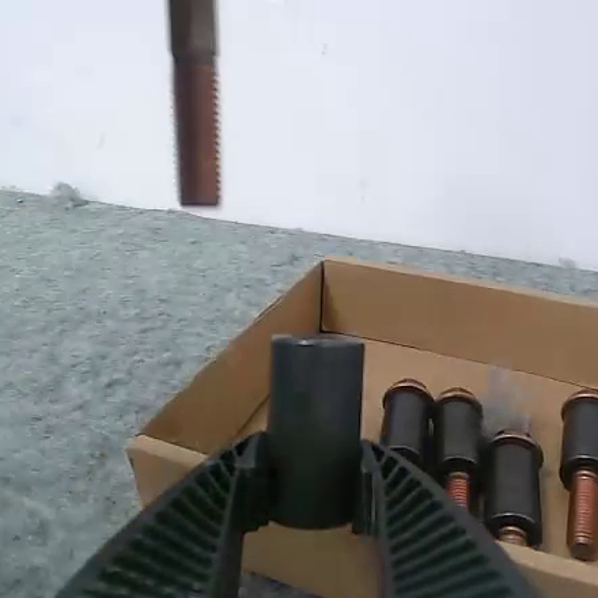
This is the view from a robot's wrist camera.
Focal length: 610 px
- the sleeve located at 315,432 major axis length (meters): 0.04
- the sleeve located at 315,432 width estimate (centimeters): 2
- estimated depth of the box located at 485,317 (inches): 11
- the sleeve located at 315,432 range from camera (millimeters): 116
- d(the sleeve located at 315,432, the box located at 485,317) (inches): 7
